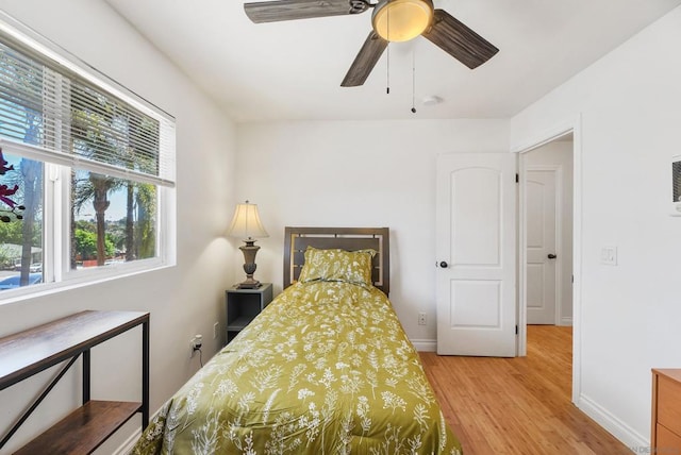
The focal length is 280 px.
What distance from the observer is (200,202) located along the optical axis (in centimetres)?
246

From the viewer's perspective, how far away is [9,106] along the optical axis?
110cm

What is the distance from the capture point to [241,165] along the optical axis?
321 centimetres

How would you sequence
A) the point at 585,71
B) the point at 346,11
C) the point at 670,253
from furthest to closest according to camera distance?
the point at 585,71 > the point at 670,253 > the point at 346,11

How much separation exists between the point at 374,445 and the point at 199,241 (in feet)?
6.74

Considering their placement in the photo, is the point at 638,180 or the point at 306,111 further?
the point at 306,111

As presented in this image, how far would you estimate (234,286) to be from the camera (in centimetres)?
288

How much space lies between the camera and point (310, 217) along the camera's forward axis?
10.4ft

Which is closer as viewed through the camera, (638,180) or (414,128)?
(638,180)

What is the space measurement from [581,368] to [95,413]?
2.97 meters

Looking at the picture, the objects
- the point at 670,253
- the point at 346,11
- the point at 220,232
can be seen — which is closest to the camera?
the point at 346,11

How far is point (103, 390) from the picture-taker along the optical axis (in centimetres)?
148

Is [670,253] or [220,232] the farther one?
[220,232]

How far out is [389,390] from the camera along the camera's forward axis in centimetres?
118

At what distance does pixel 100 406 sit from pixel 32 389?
0.27 metres

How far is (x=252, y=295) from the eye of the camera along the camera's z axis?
296 cm

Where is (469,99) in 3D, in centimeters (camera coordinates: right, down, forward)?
(119, -118, 260)

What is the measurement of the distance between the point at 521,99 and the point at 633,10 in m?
1.07

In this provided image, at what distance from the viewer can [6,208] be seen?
1.10 metres

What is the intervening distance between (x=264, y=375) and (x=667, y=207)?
227 cm

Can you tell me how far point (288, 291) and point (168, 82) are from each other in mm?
1884

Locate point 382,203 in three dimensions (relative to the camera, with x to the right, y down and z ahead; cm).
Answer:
(46, -26, 312)

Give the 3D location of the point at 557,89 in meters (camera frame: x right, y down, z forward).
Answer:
(1.79, -1.14, 2.34)
